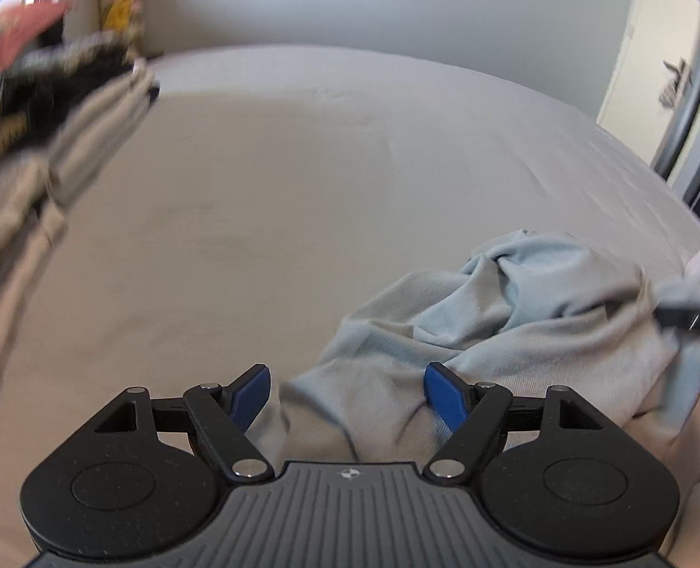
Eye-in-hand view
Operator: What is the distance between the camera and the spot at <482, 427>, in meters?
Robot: 0.075 meters
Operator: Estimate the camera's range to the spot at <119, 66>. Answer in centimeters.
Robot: 31.9 centimeters
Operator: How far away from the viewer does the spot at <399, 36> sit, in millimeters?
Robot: 1462 millimeters
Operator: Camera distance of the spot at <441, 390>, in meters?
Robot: 0.120 meters
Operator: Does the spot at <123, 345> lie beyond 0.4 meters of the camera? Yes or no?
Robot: no
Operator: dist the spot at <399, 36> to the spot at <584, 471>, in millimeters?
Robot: 2000 millimeters
